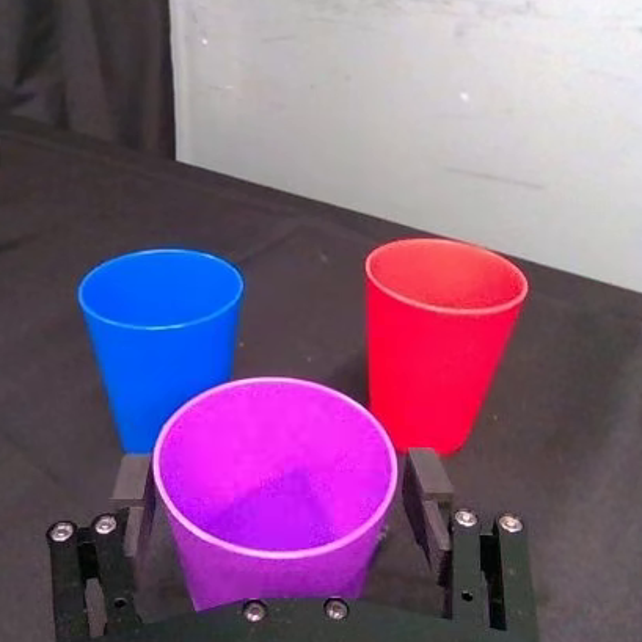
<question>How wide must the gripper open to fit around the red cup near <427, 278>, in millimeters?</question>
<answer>54 millimeters.</answer>
